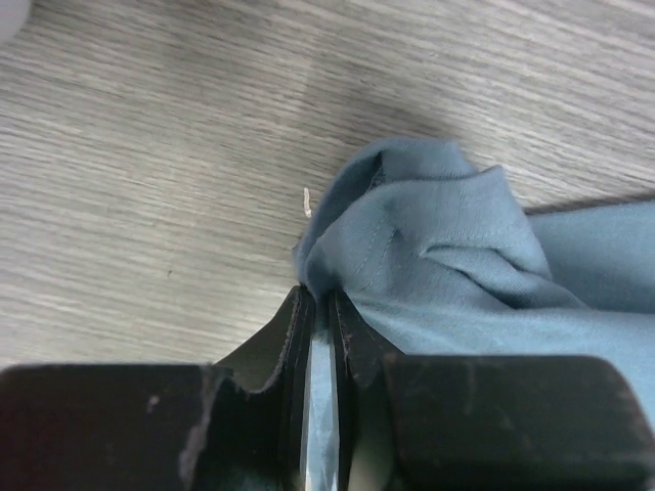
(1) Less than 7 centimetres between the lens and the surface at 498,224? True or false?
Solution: False
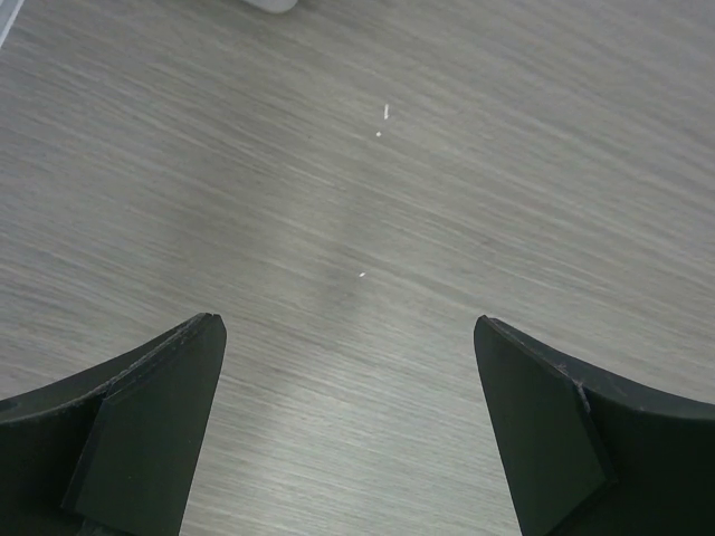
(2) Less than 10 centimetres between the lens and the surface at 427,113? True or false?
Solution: False
